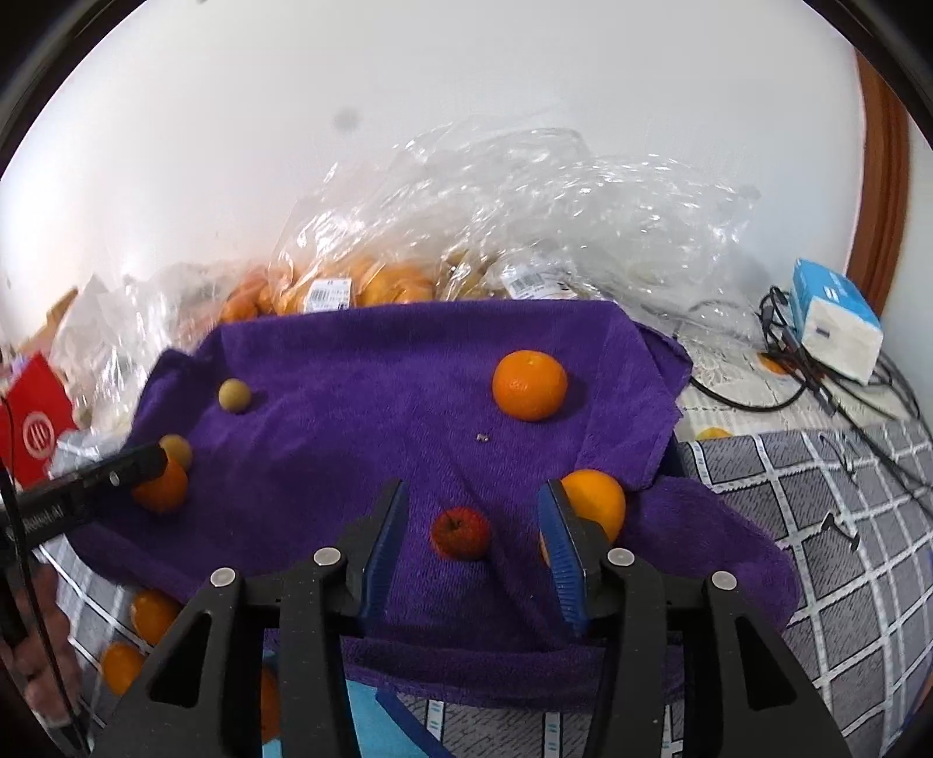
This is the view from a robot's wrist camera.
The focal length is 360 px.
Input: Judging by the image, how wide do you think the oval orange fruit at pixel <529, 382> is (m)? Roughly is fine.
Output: 0.04 m.
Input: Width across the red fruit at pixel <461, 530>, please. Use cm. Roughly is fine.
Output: 2 cm.
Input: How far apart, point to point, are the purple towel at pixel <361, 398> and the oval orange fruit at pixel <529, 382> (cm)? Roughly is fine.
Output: 11 cm.
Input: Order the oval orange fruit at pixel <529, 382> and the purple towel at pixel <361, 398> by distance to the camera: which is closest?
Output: The oval orange fruit.
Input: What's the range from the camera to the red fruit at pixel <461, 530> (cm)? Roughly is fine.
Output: 13 cm.
